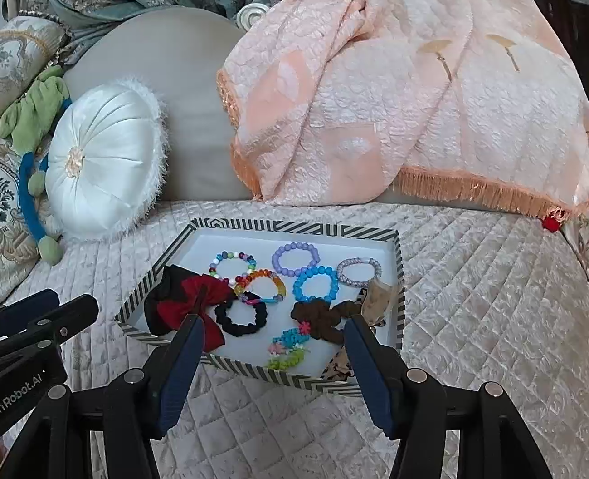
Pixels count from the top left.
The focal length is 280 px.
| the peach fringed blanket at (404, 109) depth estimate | 39.0 centimeters |
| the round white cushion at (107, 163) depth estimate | 45.0 centimeters |
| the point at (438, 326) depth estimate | 28.3 centimeters |
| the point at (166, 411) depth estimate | 6.1 centimeters |
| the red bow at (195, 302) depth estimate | 30.7 centimeters |
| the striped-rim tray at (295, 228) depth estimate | 41.4 centimeters |
